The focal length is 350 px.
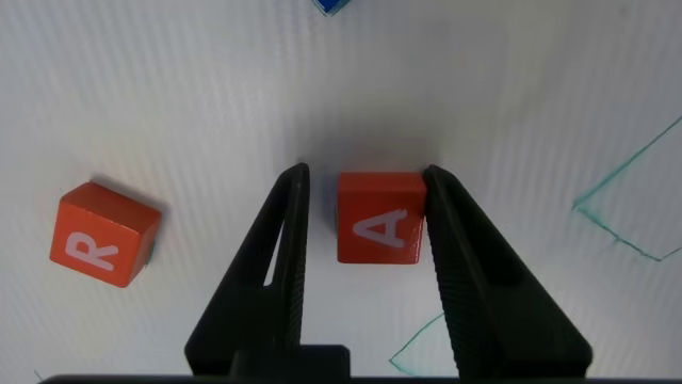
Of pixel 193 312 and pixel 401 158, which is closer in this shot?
pixel 401 158

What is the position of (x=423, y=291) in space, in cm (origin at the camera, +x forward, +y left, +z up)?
(14.6, -3.8, -4.3)

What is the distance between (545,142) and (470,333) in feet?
0.24

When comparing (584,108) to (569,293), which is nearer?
(584,108)

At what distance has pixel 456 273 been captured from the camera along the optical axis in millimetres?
88

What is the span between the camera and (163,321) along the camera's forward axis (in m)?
0.16

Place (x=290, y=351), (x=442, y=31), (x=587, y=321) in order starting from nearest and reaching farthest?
(x=290, y=351)
(x=442, y=31)
(x=587, y=321)

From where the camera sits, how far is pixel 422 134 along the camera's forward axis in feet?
0.38

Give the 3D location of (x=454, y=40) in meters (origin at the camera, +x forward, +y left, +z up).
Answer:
(0.103, -0.036, 0.045)

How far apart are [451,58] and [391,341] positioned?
0.12 metres

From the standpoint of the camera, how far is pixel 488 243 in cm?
8.9

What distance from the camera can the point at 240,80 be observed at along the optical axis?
110mm

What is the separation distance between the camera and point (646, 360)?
0.16m

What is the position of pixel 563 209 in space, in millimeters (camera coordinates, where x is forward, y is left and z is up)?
(127, -85, -7)

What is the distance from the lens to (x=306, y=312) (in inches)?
6.02

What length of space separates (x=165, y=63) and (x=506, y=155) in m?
0.12

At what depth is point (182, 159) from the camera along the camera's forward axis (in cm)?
12.3

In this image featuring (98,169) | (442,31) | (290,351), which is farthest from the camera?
(98,169)

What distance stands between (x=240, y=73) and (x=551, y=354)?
0.11m

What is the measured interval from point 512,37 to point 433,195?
53 millimetres

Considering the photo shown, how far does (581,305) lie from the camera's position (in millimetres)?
147

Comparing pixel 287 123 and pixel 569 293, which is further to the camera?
pixel 569 293
